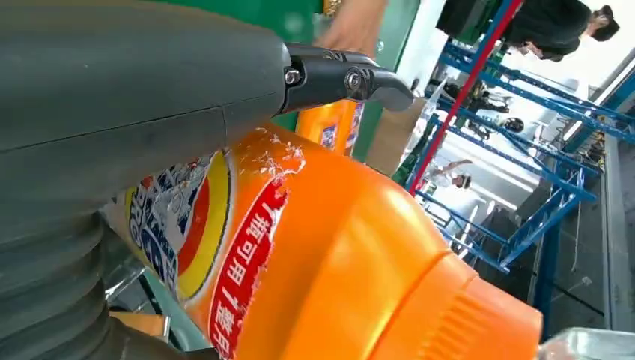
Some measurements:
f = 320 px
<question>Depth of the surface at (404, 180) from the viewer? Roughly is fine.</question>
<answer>Around 245 cm.</answer>
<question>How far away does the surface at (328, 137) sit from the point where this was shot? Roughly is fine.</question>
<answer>53 cm from the camera.</answer>
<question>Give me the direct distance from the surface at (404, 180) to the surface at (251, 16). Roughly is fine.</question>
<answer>roughly 222 cm</answer>
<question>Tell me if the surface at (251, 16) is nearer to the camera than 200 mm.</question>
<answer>no</answer>
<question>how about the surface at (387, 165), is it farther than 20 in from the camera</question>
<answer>yes</answer>
